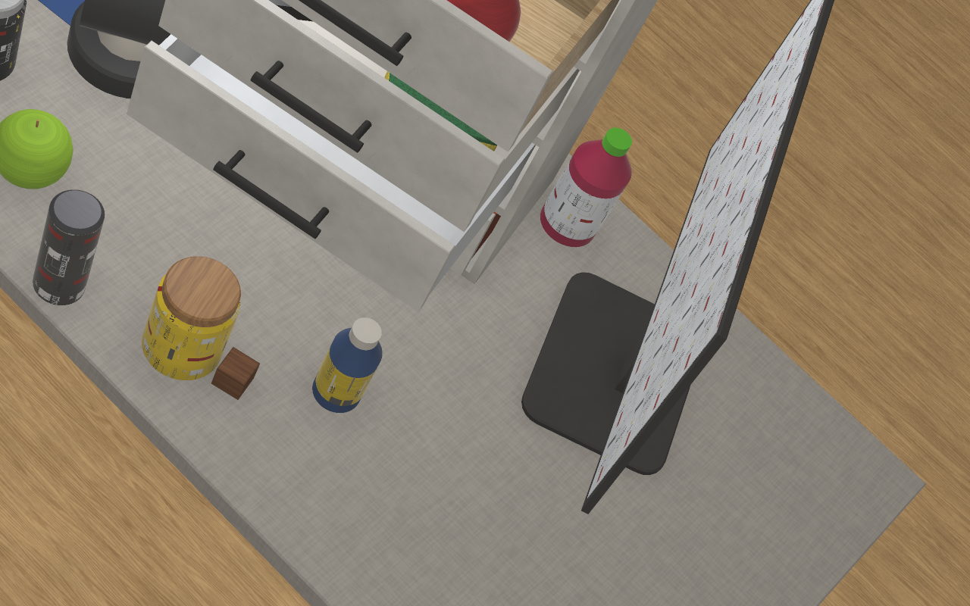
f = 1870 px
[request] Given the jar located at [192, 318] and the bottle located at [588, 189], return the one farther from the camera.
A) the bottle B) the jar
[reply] A
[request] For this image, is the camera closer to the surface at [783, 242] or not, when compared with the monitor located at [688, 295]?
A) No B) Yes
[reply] A
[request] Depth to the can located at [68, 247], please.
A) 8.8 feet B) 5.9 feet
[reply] B
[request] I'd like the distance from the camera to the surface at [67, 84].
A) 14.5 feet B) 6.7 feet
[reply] B
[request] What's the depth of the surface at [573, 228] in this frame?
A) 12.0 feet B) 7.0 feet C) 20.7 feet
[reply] B
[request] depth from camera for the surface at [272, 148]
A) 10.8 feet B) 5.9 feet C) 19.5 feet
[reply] B
